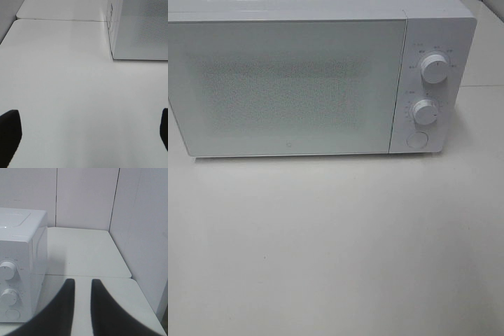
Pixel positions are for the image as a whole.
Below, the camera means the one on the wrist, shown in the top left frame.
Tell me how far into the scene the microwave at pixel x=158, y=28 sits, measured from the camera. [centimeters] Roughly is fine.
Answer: Approx. 33 cm.
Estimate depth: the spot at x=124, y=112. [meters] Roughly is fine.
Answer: Approx. 0.30 m.
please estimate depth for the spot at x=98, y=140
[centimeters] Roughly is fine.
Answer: Approx. 27 cm.
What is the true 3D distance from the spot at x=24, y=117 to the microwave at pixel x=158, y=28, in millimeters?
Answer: Approx. 242 mm.
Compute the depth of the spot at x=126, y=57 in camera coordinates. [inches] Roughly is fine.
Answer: Approx. 15 in.
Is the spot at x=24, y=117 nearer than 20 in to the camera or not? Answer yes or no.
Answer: Yes.
